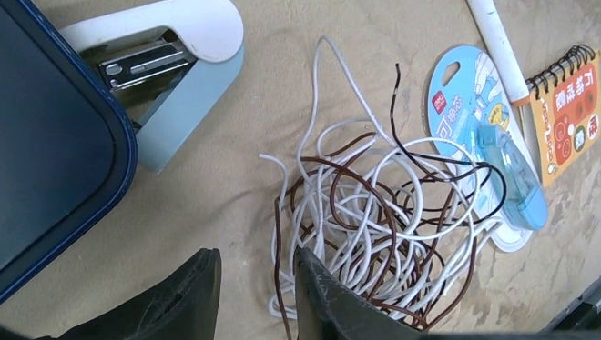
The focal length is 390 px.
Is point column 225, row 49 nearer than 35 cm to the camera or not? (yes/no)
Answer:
yes
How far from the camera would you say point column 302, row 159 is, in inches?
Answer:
about 7.9 in
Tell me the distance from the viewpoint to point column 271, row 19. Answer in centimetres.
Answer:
about 19.1 cm
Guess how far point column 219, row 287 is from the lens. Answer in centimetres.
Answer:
about 13.6 cm
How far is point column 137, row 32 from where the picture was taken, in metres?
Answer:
about 0.133 m
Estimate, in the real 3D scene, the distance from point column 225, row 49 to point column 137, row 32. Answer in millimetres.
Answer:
about 32 mm
